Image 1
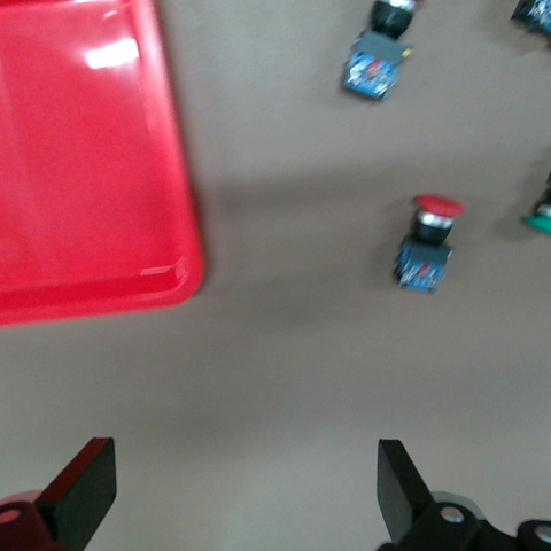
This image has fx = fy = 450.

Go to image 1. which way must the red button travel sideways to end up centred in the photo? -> left
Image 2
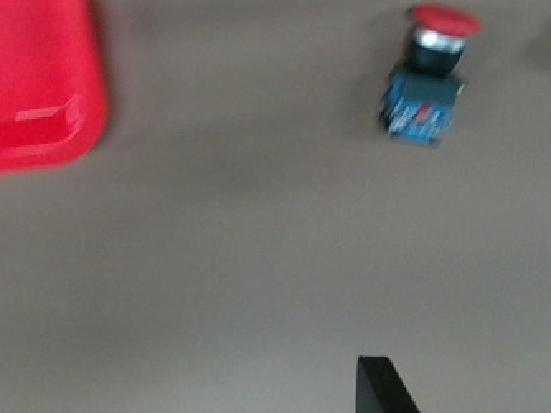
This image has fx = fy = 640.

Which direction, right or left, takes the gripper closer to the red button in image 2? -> right
